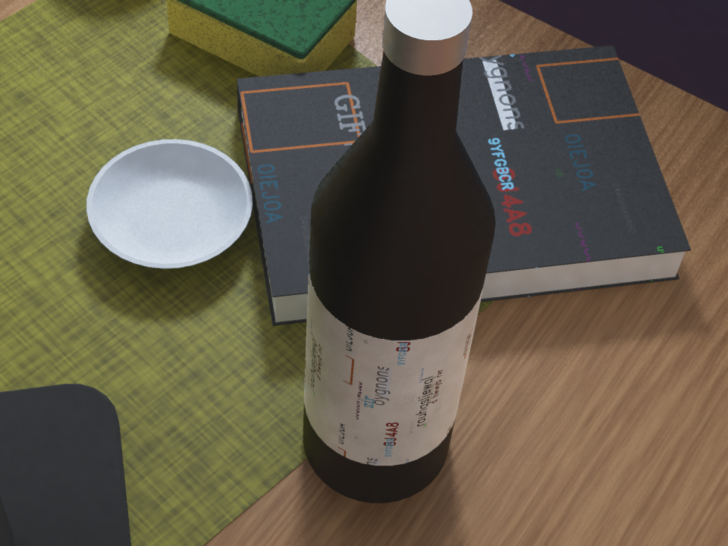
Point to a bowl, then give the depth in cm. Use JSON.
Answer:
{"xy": [169, 203], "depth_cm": 80.4}

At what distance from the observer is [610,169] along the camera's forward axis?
80.5 cm

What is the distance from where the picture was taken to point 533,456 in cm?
72.6

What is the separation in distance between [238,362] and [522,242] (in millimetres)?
169

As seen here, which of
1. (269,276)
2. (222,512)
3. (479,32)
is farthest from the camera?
(479,32)

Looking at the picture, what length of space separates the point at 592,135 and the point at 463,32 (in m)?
0.354

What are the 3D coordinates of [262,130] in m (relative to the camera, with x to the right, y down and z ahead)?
(-0.058, -0.082, 0.808)

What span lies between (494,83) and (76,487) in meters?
0.344

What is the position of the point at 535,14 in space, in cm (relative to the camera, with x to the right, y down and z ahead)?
(13.8, -20.7, 112.5)

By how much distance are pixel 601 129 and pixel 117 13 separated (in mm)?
317

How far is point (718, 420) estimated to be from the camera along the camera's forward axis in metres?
0.745

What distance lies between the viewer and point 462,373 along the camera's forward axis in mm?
646

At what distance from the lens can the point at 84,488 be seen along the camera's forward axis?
0.690 metres

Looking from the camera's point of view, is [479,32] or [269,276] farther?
[479,32]

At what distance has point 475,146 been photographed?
809 mm

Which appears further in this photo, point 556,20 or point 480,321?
point 556,20

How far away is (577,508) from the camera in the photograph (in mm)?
710

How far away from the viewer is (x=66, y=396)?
2.361 feet
